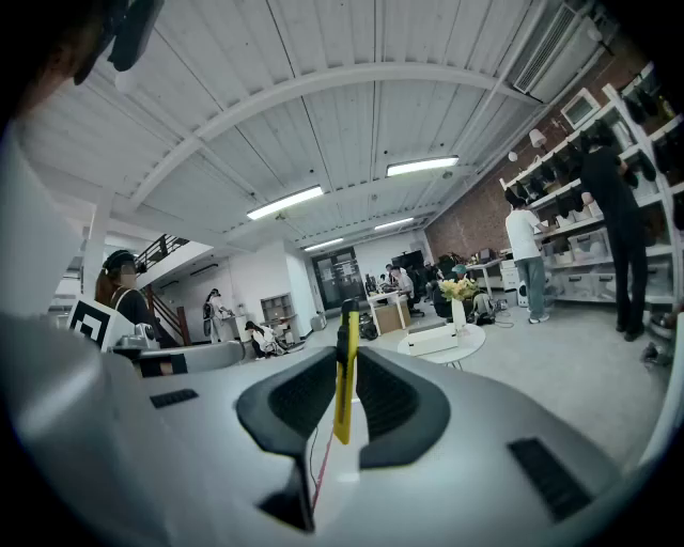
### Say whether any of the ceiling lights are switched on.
Yes, they're on.

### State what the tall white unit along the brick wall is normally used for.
It is shelving, used for storing and organising things.

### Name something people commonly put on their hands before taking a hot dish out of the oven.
Oven gloves

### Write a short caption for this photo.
A fisheye view from a gripper shows people busy in a bright workshop with a metal-beamed ceiling.

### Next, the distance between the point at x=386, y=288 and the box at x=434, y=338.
~2.50 m.

